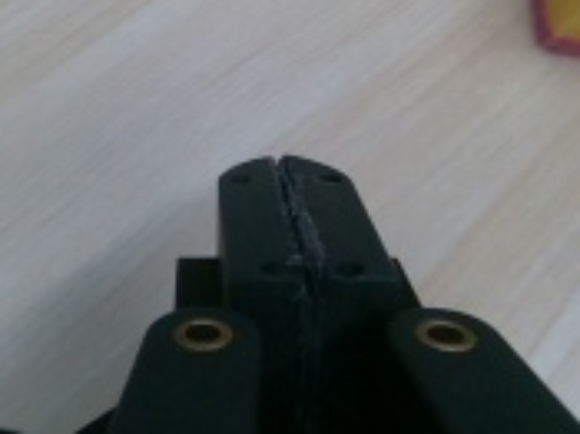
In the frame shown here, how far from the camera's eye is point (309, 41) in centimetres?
16.1

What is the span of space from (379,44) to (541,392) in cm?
11.3

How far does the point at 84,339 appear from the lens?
5.10 inches

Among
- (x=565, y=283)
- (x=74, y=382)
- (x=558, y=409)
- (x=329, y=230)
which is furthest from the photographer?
(x=565, y=283)

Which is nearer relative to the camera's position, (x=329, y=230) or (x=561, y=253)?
(x=329, y=230)

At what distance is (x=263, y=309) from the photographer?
78mm

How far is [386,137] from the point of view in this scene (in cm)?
15.6

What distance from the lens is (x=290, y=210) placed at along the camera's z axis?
93mm

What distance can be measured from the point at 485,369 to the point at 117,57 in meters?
0.110

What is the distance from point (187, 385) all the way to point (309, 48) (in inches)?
4.37

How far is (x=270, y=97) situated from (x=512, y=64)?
0.057m

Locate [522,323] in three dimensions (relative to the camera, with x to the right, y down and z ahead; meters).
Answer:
(0.044, 0.020, 0.146)

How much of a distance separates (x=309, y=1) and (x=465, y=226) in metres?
0.062

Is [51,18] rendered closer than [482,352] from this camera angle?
No

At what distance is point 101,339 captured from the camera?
5.12 inches

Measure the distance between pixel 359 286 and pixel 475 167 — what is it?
87mm

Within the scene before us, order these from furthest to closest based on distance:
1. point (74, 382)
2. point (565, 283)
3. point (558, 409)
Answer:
point (565, 283) > point (74, 382) > point (558, 409)

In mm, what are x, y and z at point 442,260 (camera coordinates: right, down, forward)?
(30, 8, 148)

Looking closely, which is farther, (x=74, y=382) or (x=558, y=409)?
(x=74, y=382)

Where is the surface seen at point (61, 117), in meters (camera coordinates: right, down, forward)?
(-0.047, -0.020, 0.144)

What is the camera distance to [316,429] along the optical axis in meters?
0.081

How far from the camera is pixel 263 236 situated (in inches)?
3.38

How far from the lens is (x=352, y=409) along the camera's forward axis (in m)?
0.081
